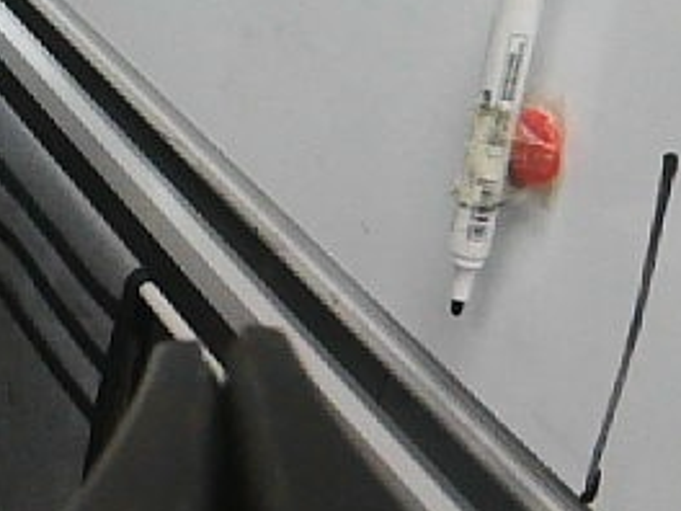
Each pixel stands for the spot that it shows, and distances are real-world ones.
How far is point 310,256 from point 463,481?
0.116 meters

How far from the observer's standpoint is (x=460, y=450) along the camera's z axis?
505 millimetres

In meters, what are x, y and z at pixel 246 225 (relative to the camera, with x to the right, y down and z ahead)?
(-0.045, -0.014, 0.604)

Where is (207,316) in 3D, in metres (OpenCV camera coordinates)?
(-0.068, 0.031, 0.651)

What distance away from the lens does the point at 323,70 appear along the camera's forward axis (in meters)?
0.543

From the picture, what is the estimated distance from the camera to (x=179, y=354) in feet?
0.354

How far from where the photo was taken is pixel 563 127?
442 mm

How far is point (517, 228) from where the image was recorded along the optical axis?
46.6 cm

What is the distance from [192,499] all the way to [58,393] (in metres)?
0.738

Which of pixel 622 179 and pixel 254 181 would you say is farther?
pixel 254 181

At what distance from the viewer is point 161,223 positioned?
66.5 centimetres

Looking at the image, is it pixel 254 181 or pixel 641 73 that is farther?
pixel 254 181

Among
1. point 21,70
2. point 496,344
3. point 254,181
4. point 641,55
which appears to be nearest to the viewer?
point 641,55

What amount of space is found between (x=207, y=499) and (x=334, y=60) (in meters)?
0.460

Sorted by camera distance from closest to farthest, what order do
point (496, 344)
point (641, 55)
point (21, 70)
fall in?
point (641, 55) → point (496, 344) → point (21, 70)

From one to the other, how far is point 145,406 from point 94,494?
13mm

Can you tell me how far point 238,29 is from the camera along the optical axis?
1.938 feet

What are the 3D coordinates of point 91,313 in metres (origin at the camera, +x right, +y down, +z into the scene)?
(-0.148, 0.035, 0.750)

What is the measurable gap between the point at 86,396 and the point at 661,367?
43.2cm

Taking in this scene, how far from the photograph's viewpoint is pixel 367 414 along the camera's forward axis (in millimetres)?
548

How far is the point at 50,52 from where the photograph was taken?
0.782 m

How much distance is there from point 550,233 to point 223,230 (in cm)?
22.8

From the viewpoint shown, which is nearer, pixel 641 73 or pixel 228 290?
pixel 641 73
